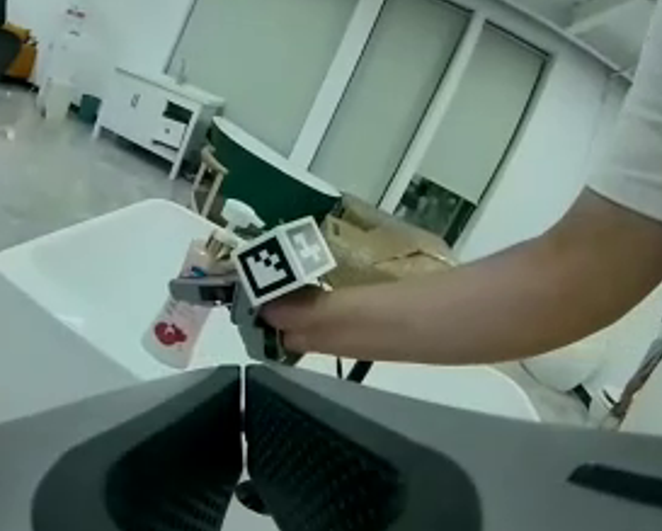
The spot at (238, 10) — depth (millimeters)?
2929 millimeters
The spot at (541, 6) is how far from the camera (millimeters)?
2667 millimeters
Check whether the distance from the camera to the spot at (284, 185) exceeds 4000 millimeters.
nope
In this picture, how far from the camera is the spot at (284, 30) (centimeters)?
300.6 centimeters
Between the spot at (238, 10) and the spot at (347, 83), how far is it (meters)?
1.313 meters
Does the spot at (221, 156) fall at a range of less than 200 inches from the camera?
yep
